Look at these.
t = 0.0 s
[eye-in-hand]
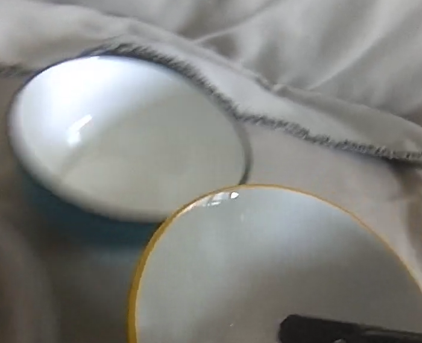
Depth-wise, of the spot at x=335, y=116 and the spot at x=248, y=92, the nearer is the spot at x=248, y=92.
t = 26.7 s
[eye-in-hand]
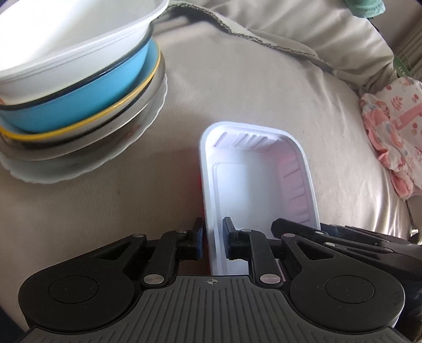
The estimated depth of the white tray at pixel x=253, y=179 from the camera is 184 mm.
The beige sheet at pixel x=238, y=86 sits 254 mm from the camera.
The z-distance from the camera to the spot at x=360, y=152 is 325 mm.
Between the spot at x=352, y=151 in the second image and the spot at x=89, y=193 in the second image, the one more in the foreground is the spot at x=89, y=193 in the second image.
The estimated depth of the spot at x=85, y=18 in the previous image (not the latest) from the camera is 428 mm.
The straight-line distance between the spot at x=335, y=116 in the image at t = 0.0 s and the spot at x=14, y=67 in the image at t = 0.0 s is 350 mm.
